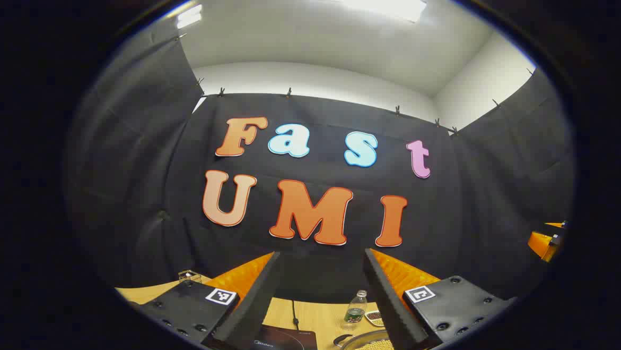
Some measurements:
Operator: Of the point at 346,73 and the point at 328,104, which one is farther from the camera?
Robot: point at 346,73
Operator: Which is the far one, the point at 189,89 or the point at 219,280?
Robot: point at 189,89
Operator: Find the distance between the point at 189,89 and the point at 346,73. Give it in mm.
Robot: 2016
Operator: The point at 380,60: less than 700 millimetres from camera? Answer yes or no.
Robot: No.
